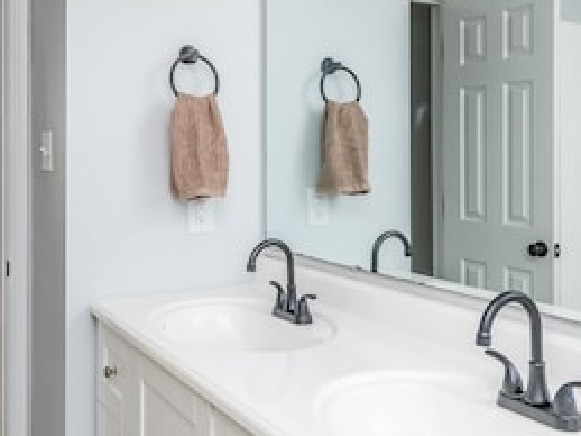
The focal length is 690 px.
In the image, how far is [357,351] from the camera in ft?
5.09

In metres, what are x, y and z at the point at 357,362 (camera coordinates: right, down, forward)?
(0.14, 0.29, 1.46)

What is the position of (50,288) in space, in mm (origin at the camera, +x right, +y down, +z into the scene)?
(-727, 208, 2097)

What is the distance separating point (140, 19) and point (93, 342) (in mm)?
943

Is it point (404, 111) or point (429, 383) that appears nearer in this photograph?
point (429, 383)

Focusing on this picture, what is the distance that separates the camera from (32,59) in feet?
7.34

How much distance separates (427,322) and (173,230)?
854mm

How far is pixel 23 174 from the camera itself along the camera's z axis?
230cm

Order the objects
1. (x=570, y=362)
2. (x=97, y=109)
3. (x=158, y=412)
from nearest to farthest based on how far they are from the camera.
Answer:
(x=570, y=362) → (x=158, y=412) → (x=97, y=109)

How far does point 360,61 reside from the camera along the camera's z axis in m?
1.92

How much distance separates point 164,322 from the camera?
73.6 inches

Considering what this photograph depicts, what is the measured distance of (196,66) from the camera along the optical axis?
6.89 ft

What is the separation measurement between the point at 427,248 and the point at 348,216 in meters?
0.34

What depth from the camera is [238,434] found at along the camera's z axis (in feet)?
4.07

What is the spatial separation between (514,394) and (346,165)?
2.98ft

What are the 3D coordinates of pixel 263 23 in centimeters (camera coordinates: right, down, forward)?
(-9, -63, 219)

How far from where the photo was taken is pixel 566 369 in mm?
1297

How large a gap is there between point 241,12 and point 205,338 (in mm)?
1008

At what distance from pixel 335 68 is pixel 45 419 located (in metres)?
1.40

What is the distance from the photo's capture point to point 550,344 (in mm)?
1328

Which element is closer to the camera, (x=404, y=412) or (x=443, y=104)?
(x=404, y=412)

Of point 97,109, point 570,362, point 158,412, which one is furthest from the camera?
point 97,109
